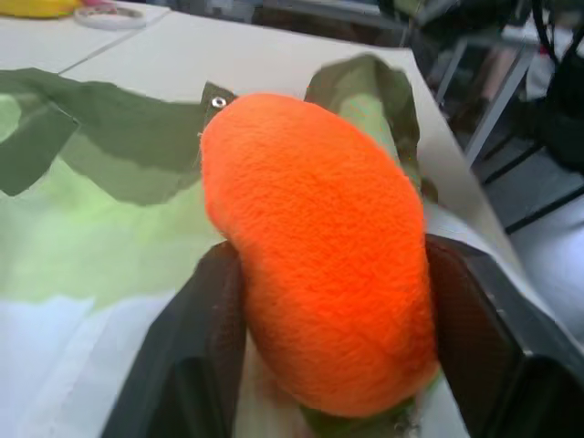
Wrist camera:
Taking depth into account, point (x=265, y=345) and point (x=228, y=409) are 17 millimetres apart.
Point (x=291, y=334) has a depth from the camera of 76 millimetres.
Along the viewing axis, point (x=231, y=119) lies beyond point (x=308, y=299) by 22 millimetres.
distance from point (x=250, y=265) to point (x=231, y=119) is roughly 41 millimetres
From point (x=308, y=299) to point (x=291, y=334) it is 9 millimetres.
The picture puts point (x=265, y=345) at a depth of 81 millimetres.
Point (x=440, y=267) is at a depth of 78 millimetres.
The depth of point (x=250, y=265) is 82 millimetres.
